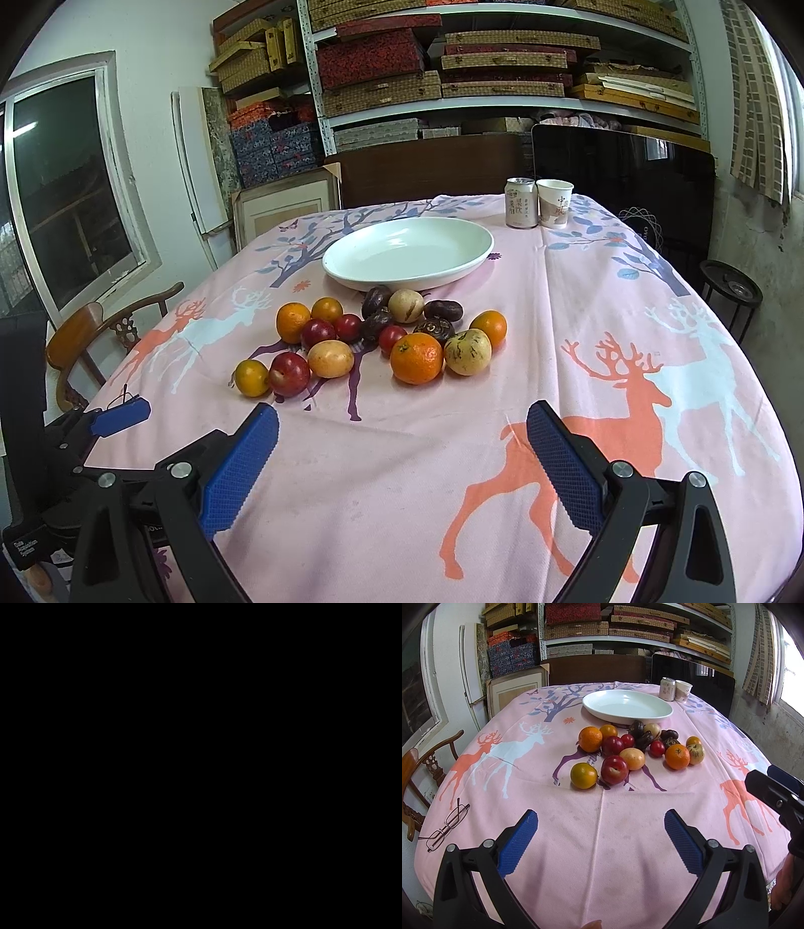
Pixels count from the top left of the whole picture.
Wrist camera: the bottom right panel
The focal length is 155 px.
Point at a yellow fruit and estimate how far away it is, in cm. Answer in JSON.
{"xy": [633, 758], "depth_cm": 23.7}
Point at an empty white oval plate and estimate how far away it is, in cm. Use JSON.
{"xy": [628, 707], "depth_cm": 43.9}
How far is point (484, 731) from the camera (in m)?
0.344
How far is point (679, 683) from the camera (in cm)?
47.9
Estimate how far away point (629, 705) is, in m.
0.454
